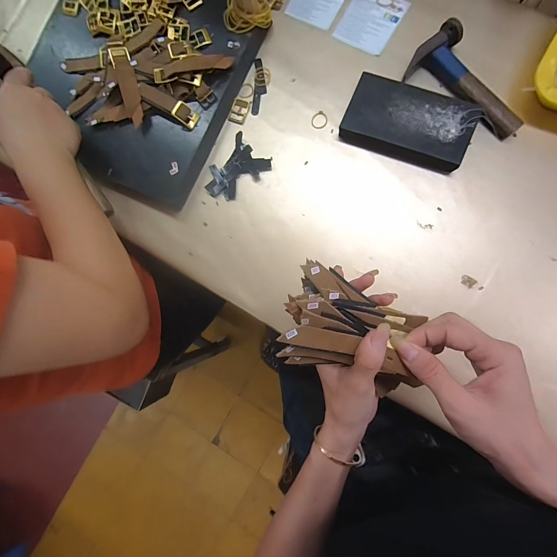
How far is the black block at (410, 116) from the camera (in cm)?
36.9
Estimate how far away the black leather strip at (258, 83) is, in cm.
40.7
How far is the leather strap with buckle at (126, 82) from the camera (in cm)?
39.3
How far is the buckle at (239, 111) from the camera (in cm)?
40.8
